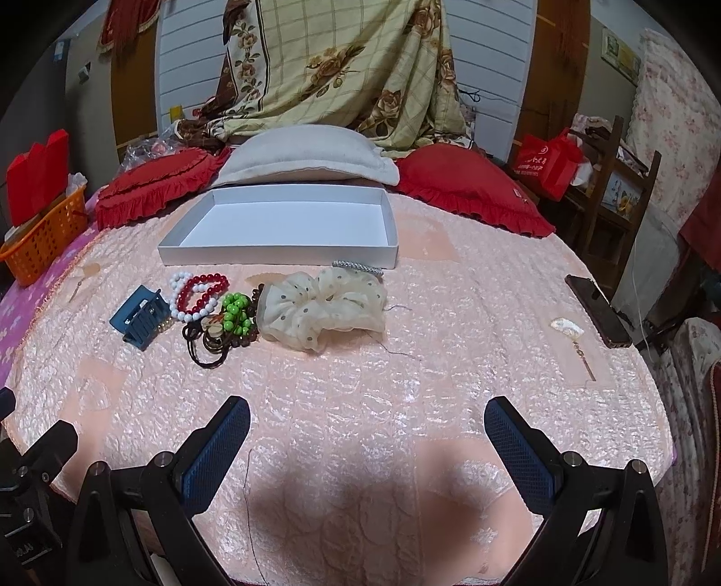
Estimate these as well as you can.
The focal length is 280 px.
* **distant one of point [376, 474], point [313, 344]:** point [313, 344]
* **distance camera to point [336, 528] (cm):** 15
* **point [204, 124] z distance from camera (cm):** 77
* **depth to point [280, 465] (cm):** 18
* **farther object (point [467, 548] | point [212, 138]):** point [212, 138]
